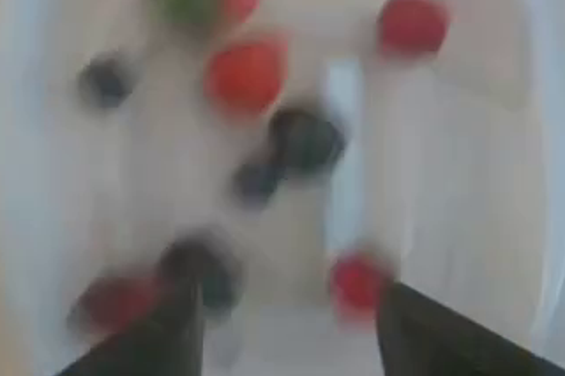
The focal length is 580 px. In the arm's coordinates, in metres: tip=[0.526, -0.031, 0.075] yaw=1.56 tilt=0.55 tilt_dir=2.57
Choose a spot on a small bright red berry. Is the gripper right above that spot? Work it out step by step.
Small bright red berry: pixel (414, 23)
Where the gripper would land: (190, 309)
Gap right in the picture ≈ 0.069 m
Gap up in the picture ≈ 0.094 m
Picture right, in the arm's axes = (cos(yaw), sin(yaw)) = (cos(1.56), sin(1.56)) = (0.011, 1.000)
Picture up, in the arm's axes = (-sin(yaw), cos(yaw)) = (-1.000, 0.011)
Move = gap right × picture right + gap up × picture up = 0.069 × (0.011, 1.000) + 0.094 × (-1.000, 0.011) = (-0.093, 0.070) m
Target = tip + move = (0.526, -0.031) + (-0.093, 0.070) = (0.433, 0.039) m
Distance to move = √((-0.093)² + 0.070²) = 0.116 m
Lined up (within 0.02 m)? 0.116 ≥ 0.02, so no
